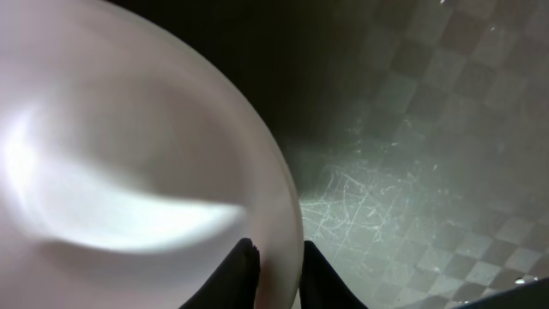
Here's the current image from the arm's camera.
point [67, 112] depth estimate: 4.0 in
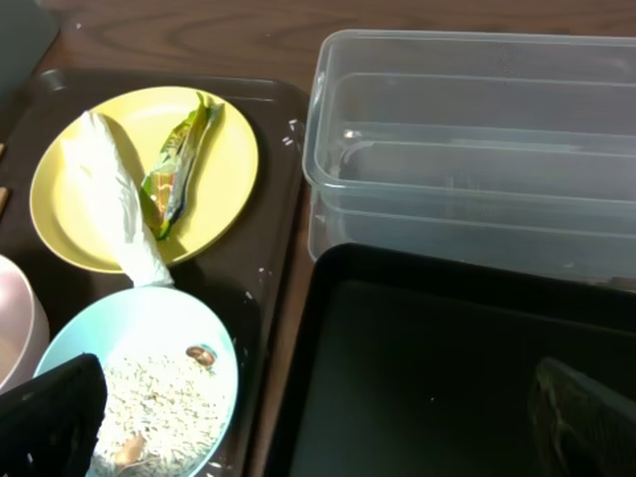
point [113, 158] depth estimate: 13.4 in
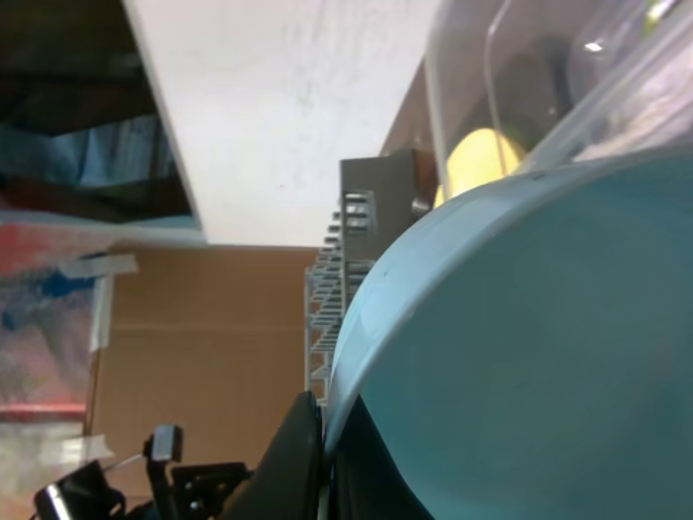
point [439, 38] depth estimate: 10.3 in
